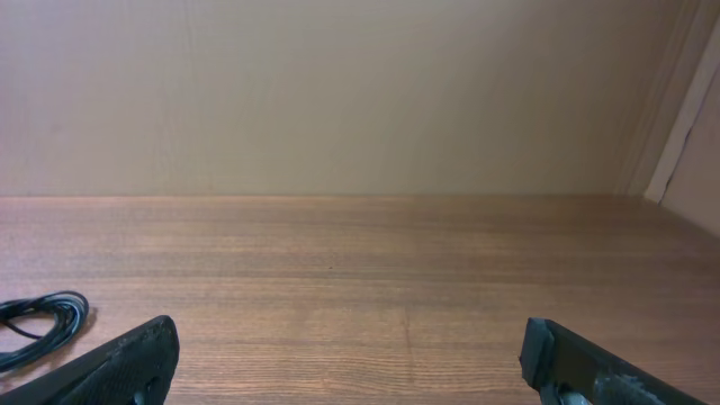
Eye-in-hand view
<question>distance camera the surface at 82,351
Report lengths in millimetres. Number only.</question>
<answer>320</answer>
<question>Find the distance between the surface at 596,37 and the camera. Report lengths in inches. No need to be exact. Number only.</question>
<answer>21</answer>
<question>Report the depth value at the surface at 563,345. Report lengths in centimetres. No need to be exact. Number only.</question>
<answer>8</answer>
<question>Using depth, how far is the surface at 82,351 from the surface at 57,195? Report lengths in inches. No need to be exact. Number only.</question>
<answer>17</answer>
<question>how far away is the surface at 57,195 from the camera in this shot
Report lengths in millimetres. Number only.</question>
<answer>616</answer>
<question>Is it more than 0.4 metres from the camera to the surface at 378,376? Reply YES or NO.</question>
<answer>NO</answer>
